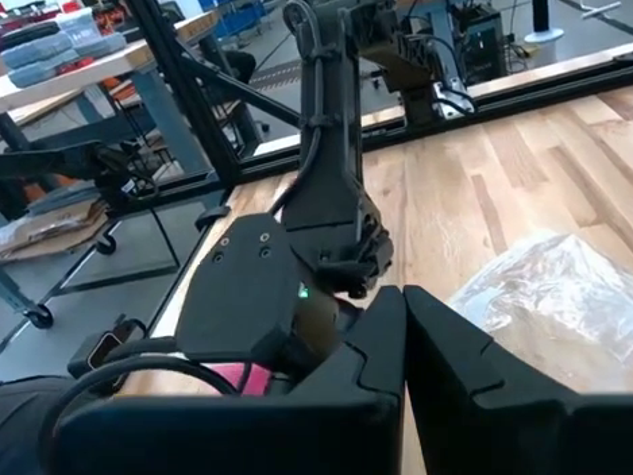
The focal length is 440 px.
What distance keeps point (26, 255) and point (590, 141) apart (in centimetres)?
216.6

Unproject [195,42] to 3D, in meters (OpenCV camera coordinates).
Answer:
(-0.460, -0.748, 1.720)

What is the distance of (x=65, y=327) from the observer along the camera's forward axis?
7.052 ft

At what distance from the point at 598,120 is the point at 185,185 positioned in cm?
71.9

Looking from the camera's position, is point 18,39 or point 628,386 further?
point 18,39

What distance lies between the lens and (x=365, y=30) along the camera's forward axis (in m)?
0.358

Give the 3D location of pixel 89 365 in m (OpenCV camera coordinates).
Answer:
(-0.220, 0.125, 0.450)

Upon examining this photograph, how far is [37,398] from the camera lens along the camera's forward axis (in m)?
0.666

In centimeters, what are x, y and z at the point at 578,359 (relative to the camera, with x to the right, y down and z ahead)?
(19.6, 9.2, 30.8)

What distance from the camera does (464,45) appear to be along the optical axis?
2439 millimetres

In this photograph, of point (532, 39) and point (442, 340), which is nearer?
point (442, 340)

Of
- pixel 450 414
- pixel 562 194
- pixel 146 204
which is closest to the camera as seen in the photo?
pixel 450 414

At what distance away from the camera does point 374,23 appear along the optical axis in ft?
1.197

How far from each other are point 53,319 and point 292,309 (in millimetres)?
2449

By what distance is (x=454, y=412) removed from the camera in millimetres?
63

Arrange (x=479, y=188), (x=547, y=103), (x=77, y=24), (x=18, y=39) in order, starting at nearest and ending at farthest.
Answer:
(x=479, y=188) < (x=547, y=103) < (x=18, y=39) < (x=77, y=24)

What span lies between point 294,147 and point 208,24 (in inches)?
51.67

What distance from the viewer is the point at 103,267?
2525 millimetres

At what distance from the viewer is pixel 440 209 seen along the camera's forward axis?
0.533 metres

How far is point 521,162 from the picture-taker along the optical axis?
21.79 inches

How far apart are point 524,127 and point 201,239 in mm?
522

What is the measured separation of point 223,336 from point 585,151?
522 millimetres
